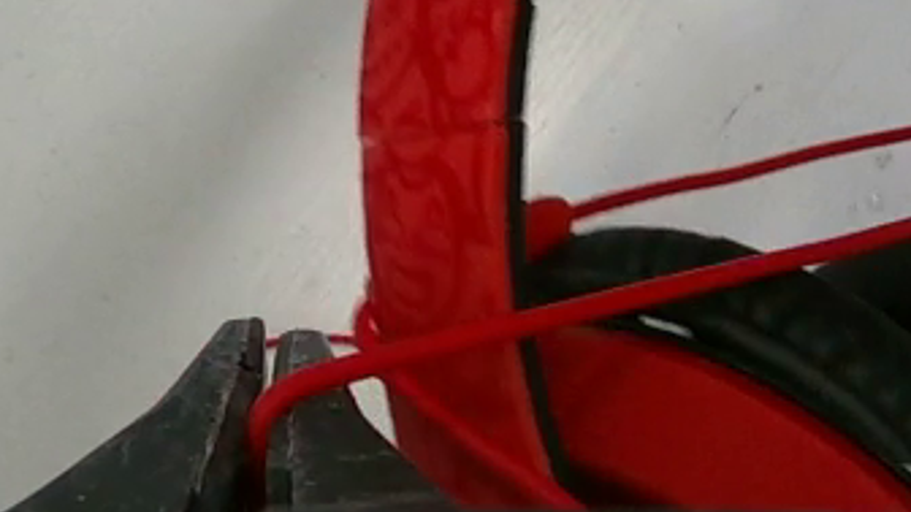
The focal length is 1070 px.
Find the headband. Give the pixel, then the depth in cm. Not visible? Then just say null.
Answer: (x=446, y=33), 14.0 cm
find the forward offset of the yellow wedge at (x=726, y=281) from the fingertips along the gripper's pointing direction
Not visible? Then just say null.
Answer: null
